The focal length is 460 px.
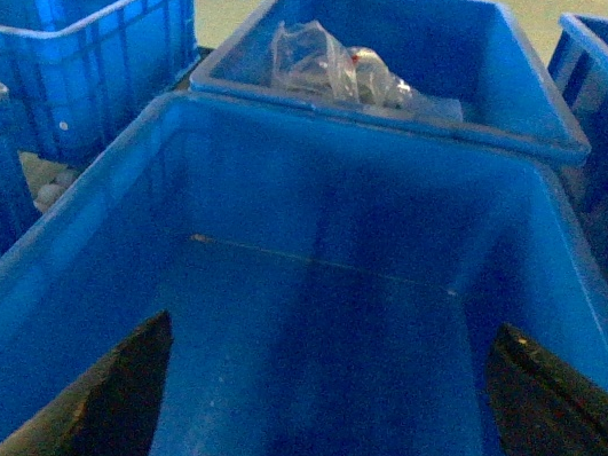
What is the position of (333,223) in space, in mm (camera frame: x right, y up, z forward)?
(28, 4, 446)

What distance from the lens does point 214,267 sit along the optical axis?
0.457 m

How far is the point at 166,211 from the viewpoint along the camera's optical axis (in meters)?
0.412

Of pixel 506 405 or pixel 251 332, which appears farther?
pixel 251 332

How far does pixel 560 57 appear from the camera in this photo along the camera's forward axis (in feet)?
2.366

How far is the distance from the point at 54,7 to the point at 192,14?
0.921 ft

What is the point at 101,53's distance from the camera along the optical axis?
0.548 metres

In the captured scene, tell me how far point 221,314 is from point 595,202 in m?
0.455

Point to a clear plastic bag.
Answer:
(331, 64)

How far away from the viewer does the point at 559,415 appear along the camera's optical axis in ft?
0.254

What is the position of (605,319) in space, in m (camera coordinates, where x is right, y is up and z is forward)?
(0.161, -0.049, 0.251)

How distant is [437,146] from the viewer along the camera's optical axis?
38.7 centimetres

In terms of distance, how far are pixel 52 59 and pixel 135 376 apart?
0.507 m

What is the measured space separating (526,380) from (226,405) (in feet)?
1.014

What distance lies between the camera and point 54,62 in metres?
0.483

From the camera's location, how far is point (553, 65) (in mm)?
744

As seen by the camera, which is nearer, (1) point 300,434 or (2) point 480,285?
(1) point 300,434
